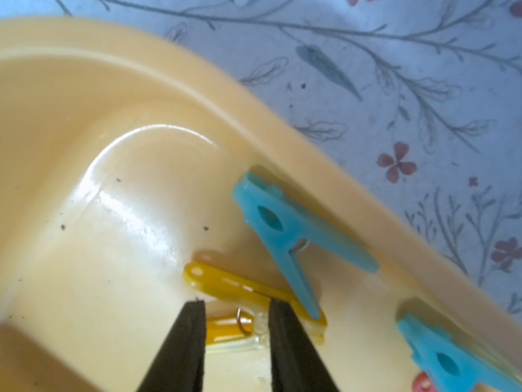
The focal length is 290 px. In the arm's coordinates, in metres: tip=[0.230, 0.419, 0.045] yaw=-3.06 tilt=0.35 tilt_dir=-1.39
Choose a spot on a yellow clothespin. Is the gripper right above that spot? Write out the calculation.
Yellow clothespin: pixel (237, 331)
Where the gripper would land: (239, 288)
Gap right in the image ≈ -0.001 m
Gap up in the image ≈ -0.018 m
Image right, in the arm's axes = (cos(yaw), sin(yaw)) = (cos(-3.06), sin(-3.06)) = (-0.997, -0.082)
Image up, in the arm's axes = (-sin(yaw), cos(yaw)) = (0.082, -0.997)
Move = gap right × image right + gap up × image up = -0.001 × (-0.997, -0.082) + (-0.018) × (0.082, -0.997) = (0.000, 0.018) m
Goal = tip + move = (0.230, 0.419) + (0.000, 0.018) = (0.230, 0.437) m
Length of the move = √(0.000² + 0.018²) = 0.018 m
Lined up (within 0.02 m)? 0.018 < 0.02, so yes
